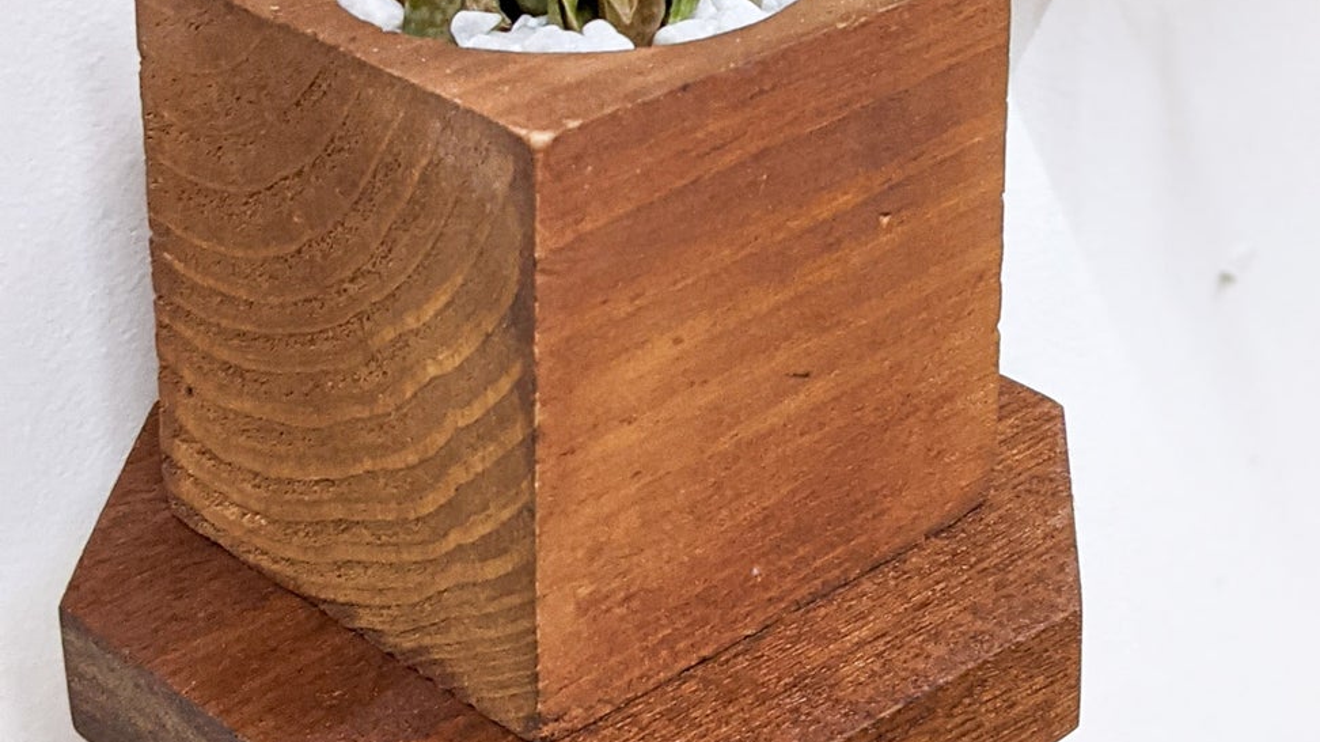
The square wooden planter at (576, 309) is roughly 97 mm across.
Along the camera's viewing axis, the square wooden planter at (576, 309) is 557 mm out.
